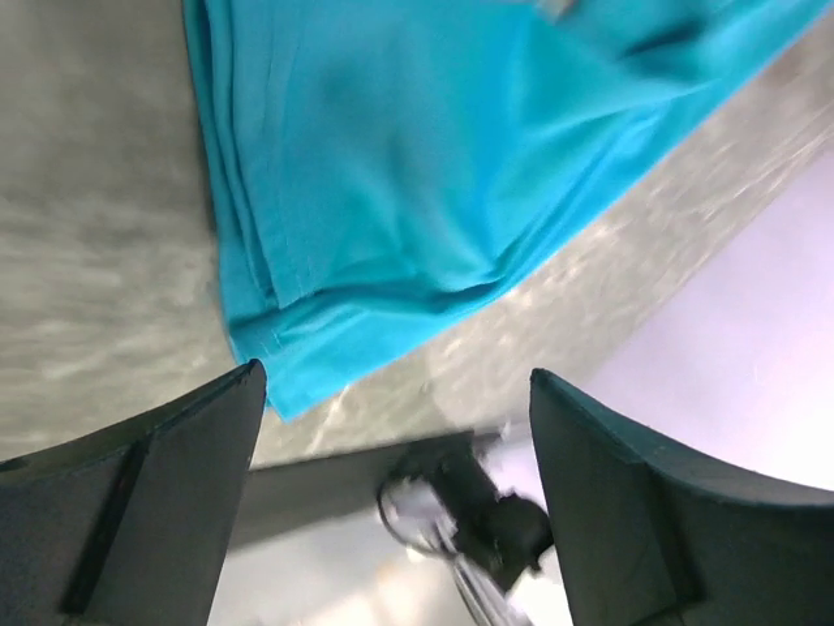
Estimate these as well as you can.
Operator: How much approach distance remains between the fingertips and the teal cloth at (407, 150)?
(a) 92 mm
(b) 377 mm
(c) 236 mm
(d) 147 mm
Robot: (a)
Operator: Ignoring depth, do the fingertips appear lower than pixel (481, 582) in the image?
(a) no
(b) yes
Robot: (a)
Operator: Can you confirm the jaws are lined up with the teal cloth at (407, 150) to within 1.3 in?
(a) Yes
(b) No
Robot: (a)
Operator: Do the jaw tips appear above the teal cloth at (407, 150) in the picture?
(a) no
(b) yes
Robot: (a)
